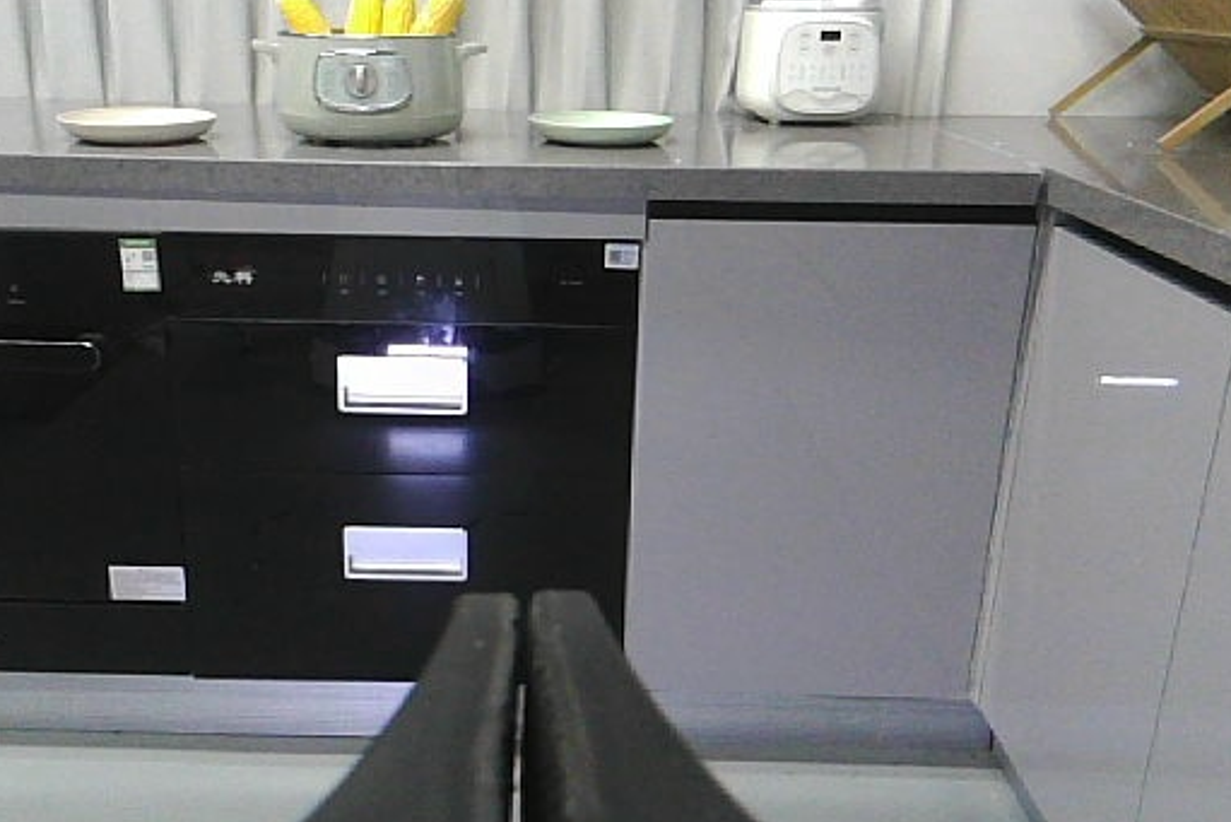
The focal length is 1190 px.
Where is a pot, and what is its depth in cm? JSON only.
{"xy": [343, 87], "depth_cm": 146.2}
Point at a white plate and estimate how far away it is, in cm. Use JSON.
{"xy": [107, 124], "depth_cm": 148.5}
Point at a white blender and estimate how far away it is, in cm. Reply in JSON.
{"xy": [808, 56], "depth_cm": 175.2}
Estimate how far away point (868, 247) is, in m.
1.420
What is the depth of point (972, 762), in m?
1.640
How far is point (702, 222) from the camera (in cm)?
141.7
